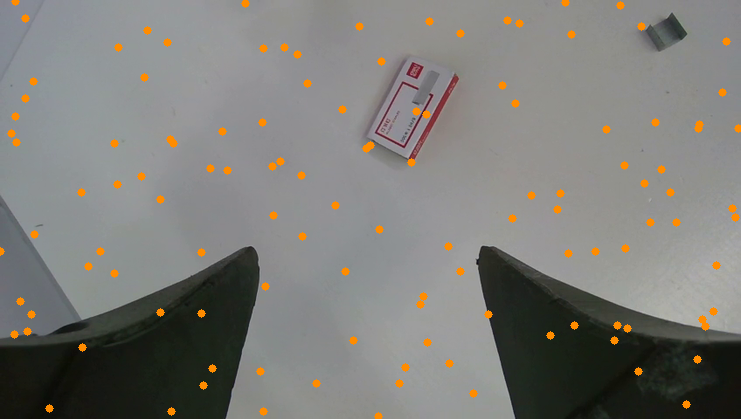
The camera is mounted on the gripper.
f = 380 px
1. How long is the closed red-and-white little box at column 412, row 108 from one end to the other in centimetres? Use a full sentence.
Lengthwise, the closed red-and-white little box at column 412, row 108 comes in at around 7.0cm.
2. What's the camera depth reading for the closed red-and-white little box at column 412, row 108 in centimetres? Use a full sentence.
The camera is separated from the closed red-and-white little box at column 412, row 108 by 27.7cm.
